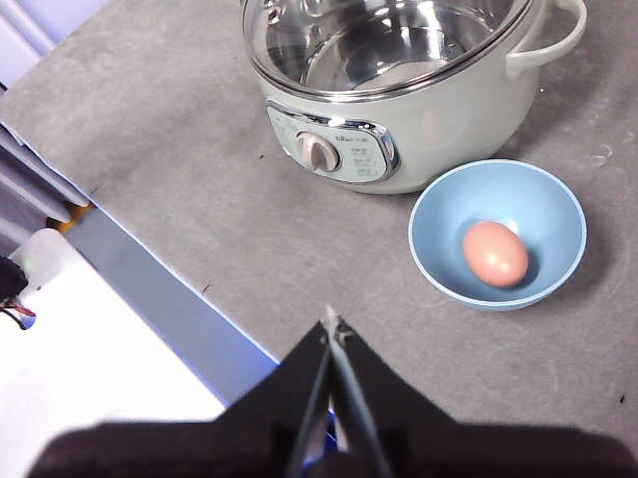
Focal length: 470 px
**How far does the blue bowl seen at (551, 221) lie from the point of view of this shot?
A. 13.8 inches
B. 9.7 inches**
A. 13.8 inches

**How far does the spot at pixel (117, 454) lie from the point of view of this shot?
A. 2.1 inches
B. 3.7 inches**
A. 2.1 inches

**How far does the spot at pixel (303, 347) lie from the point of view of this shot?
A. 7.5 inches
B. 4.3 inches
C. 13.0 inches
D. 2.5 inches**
B. 4.3 inches

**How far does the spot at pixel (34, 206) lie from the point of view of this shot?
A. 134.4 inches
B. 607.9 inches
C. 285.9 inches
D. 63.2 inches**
D. 63.2 inches

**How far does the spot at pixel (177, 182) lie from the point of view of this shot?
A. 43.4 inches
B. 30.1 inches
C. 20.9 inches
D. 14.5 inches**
C. 20.9 inches

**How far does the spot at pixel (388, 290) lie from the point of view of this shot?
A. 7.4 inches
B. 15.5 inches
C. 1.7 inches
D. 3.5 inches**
B. 15.5 inches

